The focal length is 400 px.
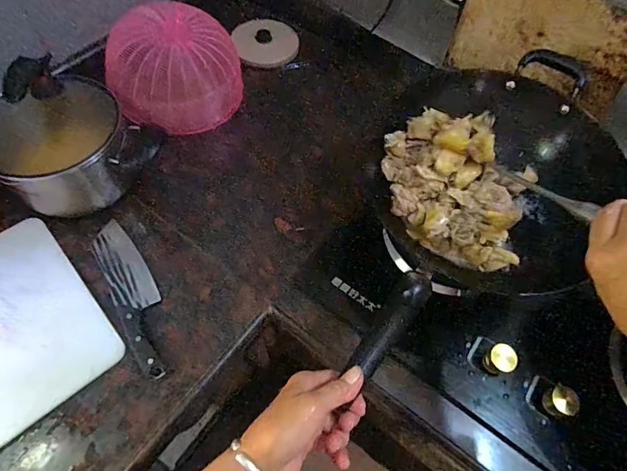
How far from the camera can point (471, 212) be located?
1.846 ft

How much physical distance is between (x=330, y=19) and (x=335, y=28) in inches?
0.86

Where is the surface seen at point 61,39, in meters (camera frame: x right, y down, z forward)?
(-0.488, -0.381, 0.790)

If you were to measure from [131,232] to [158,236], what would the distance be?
4.5cm

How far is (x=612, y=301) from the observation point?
1.030 feet

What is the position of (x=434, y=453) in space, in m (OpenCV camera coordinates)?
(0.335, 0.600, 1.110)

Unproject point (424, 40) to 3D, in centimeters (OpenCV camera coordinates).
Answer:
(21.8, -38.5, 78.1)

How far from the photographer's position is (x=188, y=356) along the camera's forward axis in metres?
0.579

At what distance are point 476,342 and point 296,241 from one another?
321mm

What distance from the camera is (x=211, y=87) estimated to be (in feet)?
2.405

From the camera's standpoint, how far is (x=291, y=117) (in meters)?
0.855

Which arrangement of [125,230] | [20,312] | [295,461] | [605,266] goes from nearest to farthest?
[605,266] → [295,461] → [20,312] → [125,230]

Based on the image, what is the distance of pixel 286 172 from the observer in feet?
2.441

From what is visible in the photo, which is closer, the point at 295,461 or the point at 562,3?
the point at 295,461

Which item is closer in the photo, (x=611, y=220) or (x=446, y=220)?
(x=611, y=220)

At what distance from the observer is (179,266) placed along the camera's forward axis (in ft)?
2.162

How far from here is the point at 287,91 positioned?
881 mm

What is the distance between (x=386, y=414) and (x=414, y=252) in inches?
30.31

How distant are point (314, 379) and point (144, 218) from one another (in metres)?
0.454

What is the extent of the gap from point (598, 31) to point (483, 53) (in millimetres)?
177

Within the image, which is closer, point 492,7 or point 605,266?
point 605,266

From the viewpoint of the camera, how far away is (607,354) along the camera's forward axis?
581 mm

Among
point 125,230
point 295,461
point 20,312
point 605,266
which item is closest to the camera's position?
point 605,266
